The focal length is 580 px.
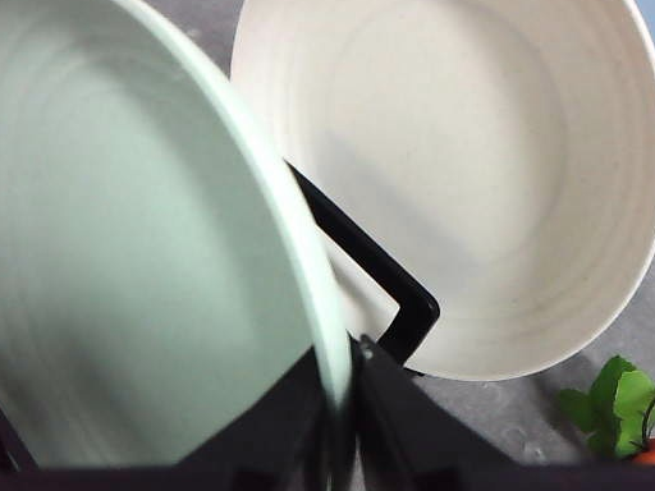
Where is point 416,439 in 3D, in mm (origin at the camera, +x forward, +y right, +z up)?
(85, 13, -28)

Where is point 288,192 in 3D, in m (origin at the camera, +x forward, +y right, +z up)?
(0.105, -0.007, 0.010)

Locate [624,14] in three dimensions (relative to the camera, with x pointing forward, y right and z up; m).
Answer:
(0.166, 0.086, 0.067)

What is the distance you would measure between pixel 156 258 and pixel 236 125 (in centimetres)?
7.6

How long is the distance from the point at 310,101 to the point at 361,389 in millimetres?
204

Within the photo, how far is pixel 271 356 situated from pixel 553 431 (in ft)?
0.73

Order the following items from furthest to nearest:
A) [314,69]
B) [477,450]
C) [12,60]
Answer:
[314,69], [12,60], [477,450]

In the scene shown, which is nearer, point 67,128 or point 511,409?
point 67,128

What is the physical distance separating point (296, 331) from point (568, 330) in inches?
5.09

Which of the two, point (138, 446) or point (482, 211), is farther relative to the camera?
point (482, 211)

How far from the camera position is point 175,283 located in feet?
0.54

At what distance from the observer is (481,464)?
0.258 ft

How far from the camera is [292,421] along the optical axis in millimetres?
94

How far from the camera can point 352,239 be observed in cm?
26.2

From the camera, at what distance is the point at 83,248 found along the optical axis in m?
0.18

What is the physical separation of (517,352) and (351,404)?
15.1 centimetres

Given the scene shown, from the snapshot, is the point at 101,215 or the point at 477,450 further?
the point at 101,215

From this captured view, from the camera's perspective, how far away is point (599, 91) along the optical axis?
186 millimetres

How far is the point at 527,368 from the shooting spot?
22.8 centimetres

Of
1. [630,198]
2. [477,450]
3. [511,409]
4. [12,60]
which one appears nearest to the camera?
[477,450]

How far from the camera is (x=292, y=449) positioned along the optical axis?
0.282 feet

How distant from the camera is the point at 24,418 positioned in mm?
208

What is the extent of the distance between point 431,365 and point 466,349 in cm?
1.7
